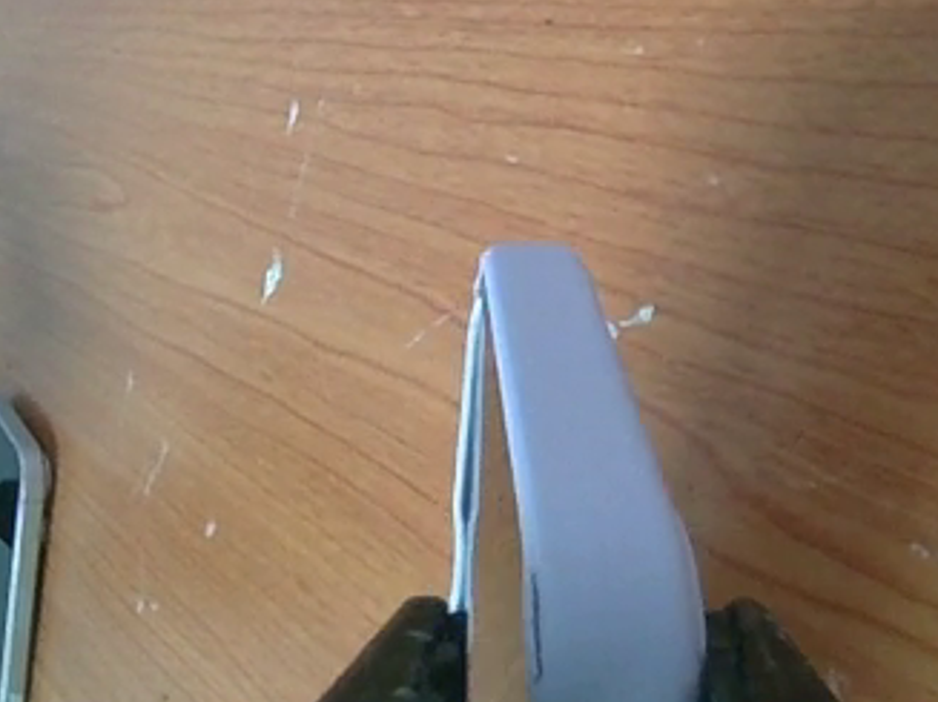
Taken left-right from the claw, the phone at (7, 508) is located 197 millimetres left.
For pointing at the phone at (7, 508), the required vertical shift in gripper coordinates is down.
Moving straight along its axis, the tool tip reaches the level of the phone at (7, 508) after 225 millimetres.
